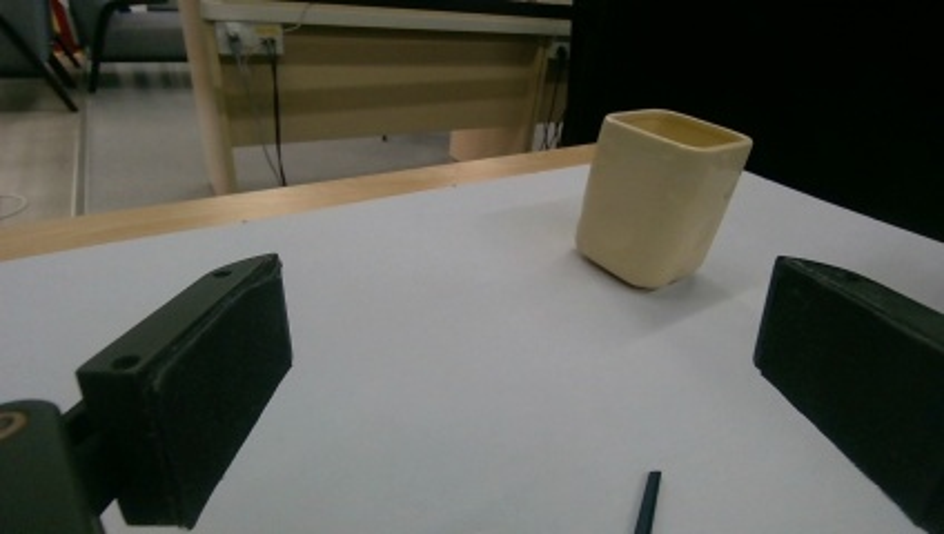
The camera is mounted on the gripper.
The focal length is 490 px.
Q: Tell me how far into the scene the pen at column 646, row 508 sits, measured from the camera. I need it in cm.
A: 20.8 centimetres
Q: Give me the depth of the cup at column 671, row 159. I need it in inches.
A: 12.1 inches
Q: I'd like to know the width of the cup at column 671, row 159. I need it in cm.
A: 9.9 centimetres
